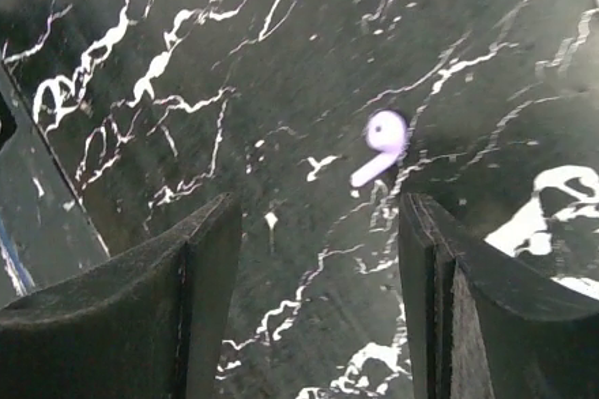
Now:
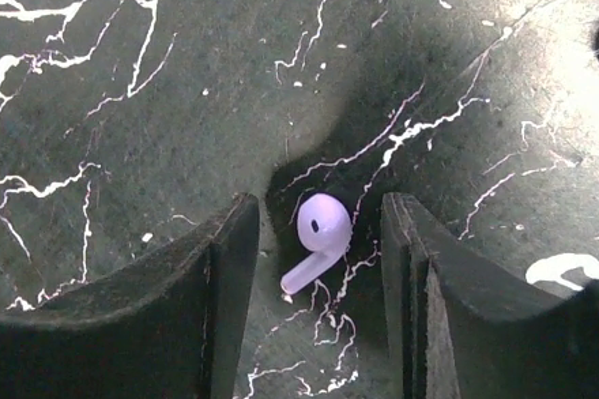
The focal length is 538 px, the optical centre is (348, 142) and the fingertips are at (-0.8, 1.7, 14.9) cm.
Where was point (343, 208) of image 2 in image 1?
[401, 121]
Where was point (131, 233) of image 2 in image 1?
[248, 140]
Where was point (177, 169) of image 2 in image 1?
[287, 93]
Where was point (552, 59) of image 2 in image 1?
[563, 14]
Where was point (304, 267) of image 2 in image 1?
[368, 167]
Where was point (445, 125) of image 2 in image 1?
[482, 63]
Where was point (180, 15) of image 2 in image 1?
out of view
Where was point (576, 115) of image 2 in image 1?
[580, 56]
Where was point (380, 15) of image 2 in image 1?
out of view
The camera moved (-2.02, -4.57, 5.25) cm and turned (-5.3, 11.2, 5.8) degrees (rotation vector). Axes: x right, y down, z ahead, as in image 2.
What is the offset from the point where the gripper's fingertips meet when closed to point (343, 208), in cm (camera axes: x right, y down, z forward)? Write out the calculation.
Same point in image 1: (401, 121)
Lens distortion: small
Corrected for the turn = (401, 121) rotated by (5.3, -11.2, -5.8) degrees = (291, 71)
Disparity in y = 71 - 208 = -137 px
Pixels from centre = 71 - 142 = -71 px
Depth = (focal length * move down - pixels from centre * move ahead) / disparity = (538 * (-4.57) - (-71) * 5.25) / (-137) = (-2458.66 - (-372.75)) / (-137) = -2085.91 / (-137) = 15.2 cm
Right of the camera = (x - centre x) * depth / focal length = (343 - 348) * 15.2 / 538 = -0.1 cm
Down from the camera = (y - centre y) * depth / focal length = (208 - 142) * 15.2 / 538 = 1.9 cm
Offset = (right, down, depth) - fingertips = (-0.1, 1.9, 15.2) - (-0.8, 1.7, 14.9) = (0.7, 0.2, 0.3) cm
Is that point where the fingertips would close? yes
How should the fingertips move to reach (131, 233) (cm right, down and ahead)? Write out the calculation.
Same point in image 1: (248, 140)
Lens distortion: small
Corrected for the turn = (248, 140) rotated by (5.3, -11.2, -5.8) degrees = (131, 105)
Disparity in y = 105 - 233 = -128 px
Pixels from centre = 105 - 142 = -37 px
Depth = (focal length * move down - pixels from centre * move ahead) / disparity = (538 * (-4.57) - (-37) * 5.25) / (-128) = (-2458.66 - (-194.25)) / (-128) = -2264.41 / (-128) = 17.7 cm
Right of the camera = (x - centre x) * depth / focal length = (131 - 348) * 17.7 / 538 = -7.1 cm
Down from the camera = (y - centre y) * depth / focal length = (233 - 142) * 17.7 / 538 = 3.0 cm
Offset = (right, down, depth) - fingertips = (-7.1, 3.0, 17.7) - (-0.8, 1.7, 14.9) = (-6.3, 1.3, 2.8) cm
Is that point where the fingertips would close? no
